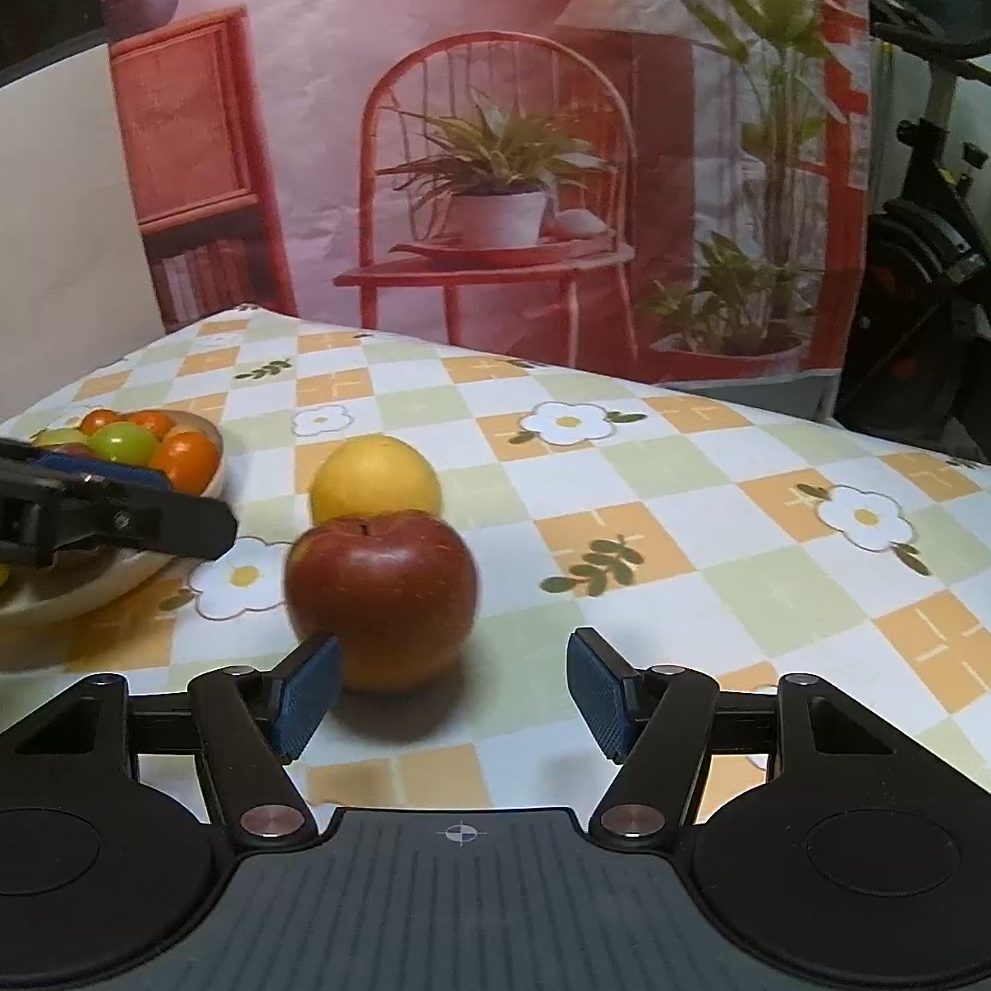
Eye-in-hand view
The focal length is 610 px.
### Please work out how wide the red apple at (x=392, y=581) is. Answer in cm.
5.9 centimetres

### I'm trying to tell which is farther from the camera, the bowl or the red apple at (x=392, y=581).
the bowl

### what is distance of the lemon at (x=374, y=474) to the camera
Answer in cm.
23.1 centimetres

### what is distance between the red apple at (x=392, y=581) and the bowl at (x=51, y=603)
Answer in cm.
16.2 centimetres

